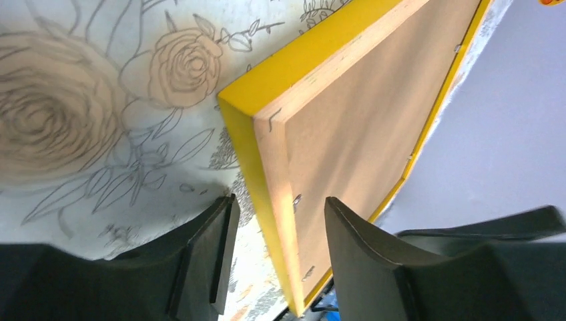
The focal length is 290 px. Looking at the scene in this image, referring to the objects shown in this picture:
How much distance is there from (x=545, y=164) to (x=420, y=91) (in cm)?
52.9

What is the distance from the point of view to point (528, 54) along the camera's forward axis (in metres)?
0.585

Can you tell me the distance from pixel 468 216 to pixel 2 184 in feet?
2.860

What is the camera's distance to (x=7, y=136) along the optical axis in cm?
6.5

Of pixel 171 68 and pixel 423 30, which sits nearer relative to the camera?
pixel 171 68

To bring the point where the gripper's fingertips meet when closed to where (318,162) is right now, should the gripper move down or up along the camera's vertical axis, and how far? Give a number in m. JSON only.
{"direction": "up", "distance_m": 0.019}

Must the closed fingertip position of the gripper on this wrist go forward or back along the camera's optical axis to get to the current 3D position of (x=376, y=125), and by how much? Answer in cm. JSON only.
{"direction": "forward", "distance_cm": 9.5}

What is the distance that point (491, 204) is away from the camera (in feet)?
2.285

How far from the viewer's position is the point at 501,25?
1.958ft

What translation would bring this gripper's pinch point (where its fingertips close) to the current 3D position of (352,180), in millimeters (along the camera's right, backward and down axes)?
(69, -133, -2)

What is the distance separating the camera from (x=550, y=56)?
0.568m

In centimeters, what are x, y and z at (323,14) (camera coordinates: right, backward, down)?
(1.7, -12.8, -6.7)

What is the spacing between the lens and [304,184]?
0.620 feet

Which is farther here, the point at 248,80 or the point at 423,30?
the point at 423,30

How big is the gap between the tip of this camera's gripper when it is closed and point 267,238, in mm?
70

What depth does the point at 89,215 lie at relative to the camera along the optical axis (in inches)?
3.61

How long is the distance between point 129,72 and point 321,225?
23.3cm

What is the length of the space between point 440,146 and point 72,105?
80.0 centimetres

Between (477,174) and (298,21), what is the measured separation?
29.53 inches

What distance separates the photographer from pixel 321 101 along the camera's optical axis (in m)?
0.146

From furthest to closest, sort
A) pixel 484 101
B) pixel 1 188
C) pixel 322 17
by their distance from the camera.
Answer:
pixel 484 101 → pixel 322 17 → pixel 1 188

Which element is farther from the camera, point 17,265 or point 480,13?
point 480,13

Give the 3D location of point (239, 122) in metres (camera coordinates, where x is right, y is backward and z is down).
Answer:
(-0.017, -0.107, -0.015)

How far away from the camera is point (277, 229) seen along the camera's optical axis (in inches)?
6.80

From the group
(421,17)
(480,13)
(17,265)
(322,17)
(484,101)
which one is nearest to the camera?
(17,265)

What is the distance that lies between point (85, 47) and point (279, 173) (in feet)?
0.278

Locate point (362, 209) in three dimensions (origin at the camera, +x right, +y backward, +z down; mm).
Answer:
(109, -403, 64)
